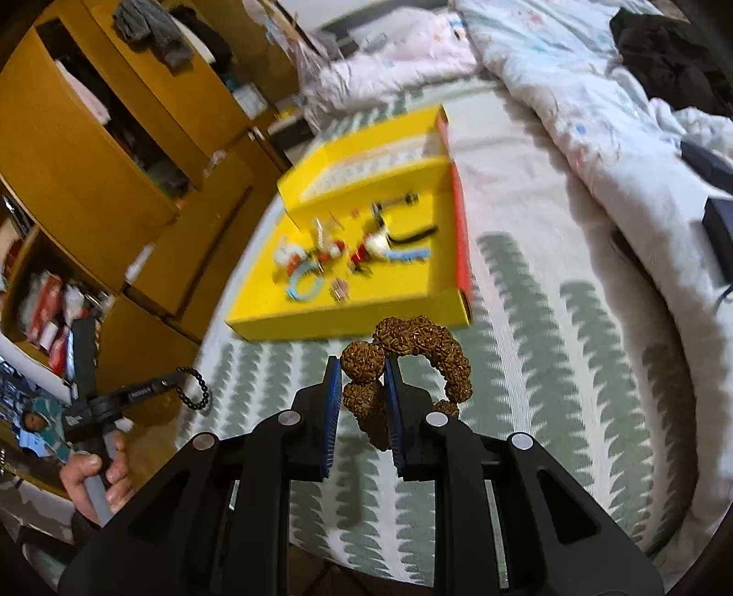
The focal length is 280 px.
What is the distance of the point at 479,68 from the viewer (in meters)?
0.664

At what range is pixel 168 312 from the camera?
0.878 meters

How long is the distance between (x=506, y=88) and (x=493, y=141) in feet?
1.160

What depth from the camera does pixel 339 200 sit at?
18.86 inches

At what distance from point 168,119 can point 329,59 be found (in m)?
0.885

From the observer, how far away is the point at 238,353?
42.0 cm

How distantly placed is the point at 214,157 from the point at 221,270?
24.41 inches

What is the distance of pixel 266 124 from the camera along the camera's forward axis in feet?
5.139

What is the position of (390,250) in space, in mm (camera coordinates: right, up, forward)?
(35, 56, 354)

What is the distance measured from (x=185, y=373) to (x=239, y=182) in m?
1.180

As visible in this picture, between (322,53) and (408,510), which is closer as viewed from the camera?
(408,510)

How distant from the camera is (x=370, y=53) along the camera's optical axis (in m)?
0.845

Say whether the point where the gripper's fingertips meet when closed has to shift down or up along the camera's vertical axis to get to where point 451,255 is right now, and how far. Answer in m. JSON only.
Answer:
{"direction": "up", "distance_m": 0.083}

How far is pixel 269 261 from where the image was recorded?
0.472 metres

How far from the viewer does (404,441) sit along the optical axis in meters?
0.069

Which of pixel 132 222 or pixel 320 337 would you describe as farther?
pixel 132 222

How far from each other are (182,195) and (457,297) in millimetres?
1425

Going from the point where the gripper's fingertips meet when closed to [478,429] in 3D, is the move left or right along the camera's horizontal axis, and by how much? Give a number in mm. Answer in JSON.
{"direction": "right", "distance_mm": 100}

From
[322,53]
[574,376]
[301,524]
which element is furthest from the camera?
[322,53]

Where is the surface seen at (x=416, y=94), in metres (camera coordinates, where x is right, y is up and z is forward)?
(0.173, 0.635, 0.728)

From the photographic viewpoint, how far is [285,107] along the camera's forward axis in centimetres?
163.8

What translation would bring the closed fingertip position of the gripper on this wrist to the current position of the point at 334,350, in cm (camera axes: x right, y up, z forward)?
(-3.5, -3.2, 21.2)

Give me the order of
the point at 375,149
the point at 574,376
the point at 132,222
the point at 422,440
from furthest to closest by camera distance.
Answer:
the point at 132,222
the point at 375,149
the point at 574,376
the point at 422,440

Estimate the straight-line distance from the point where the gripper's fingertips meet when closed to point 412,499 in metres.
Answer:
0.169

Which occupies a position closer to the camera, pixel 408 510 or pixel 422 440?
pixel 422 440

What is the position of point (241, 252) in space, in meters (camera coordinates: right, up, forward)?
(-0.585, 0.202, 1.276)

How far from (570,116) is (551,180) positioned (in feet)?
0.451
